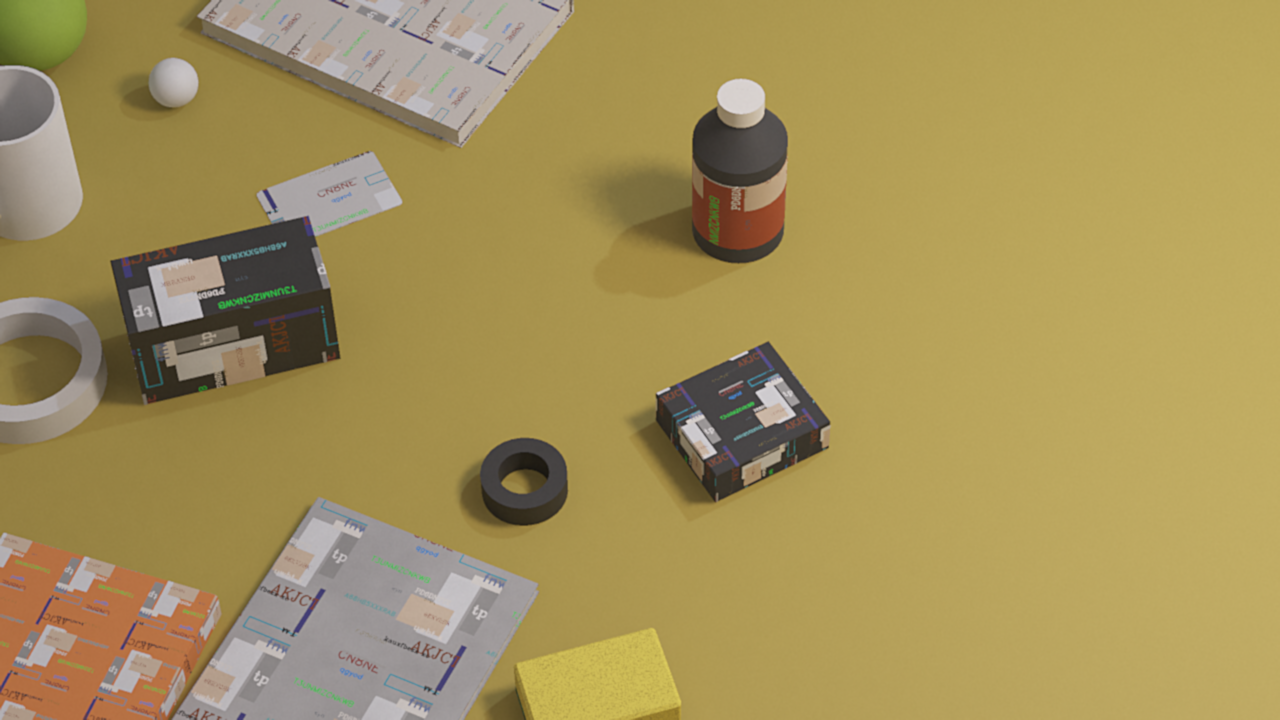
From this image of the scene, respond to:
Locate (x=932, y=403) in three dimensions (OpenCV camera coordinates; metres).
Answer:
(0.187, 0.028, 1.921)

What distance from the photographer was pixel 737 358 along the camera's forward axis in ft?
6.256

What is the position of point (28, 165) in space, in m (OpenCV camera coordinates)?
(-0.400, -0.127, 1.958)

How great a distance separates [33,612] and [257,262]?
26.4cm

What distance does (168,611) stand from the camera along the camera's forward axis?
71.07 inches

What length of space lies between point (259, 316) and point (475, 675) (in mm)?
278

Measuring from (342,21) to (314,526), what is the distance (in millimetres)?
426

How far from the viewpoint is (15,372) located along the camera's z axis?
1.944m

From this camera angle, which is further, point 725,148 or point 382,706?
point 725,148

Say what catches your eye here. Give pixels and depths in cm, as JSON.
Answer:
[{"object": "bottle", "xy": [739, 176], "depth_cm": 192.4}, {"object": "card", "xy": [333, 194], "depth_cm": 203.4}]

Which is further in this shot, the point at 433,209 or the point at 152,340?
the point at 433,209

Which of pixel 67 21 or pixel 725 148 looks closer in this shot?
pixel 725 148

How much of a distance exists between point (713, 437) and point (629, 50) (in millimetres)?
366

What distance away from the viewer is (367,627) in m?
1.810

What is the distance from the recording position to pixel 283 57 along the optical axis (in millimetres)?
2098

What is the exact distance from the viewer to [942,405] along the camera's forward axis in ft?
6.298

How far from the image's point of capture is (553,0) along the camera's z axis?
212.1cm

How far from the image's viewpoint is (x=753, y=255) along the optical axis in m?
1.989
